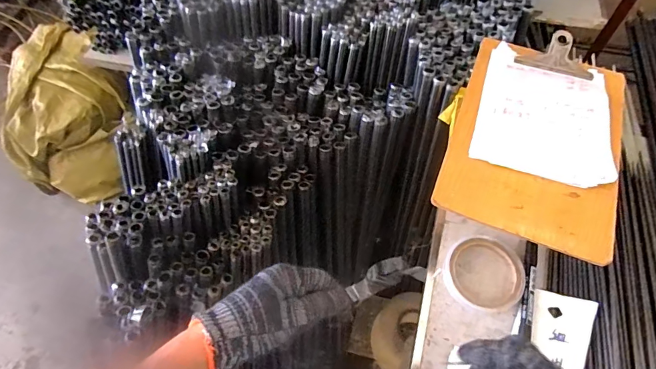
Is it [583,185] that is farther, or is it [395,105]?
[395,105]

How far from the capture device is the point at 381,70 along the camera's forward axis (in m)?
0.750

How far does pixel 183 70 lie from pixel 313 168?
0.318 metres

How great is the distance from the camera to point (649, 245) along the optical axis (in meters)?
0.498

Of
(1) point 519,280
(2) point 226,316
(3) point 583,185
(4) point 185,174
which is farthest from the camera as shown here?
(4) point 185,174

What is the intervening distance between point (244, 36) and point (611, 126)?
2.115ft

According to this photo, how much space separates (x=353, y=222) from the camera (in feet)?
2.760

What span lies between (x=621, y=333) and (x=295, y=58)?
2.176 ft

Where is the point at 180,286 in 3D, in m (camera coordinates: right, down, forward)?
(-0.221, 0.152, 0.580)

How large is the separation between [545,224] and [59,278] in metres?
1.590

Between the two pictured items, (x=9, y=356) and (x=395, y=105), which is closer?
(x=395, y=105)

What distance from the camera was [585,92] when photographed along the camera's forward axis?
504mm

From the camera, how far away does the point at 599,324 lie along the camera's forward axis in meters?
0.451

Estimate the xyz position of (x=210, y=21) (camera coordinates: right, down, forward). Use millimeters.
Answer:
(-237, -328, 778)

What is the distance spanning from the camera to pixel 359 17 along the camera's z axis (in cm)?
73.0

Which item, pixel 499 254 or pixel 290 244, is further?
pixel 290 244

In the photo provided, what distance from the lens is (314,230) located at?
76.3 cm

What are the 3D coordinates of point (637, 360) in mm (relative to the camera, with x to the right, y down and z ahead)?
(341, 195, 426)

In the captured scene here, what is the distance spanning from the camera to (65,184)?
1407 mm

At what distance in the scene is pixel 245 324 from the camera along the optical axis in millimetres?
314

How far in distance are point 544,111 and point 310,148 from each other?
0.381 meters

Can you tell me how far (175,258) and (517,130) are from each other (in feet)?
1.689

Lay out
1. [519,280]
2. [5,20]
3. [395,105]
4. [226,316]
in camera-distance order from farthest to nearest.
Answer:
[5,20] → [395,105] → [519,280] → [226,316]
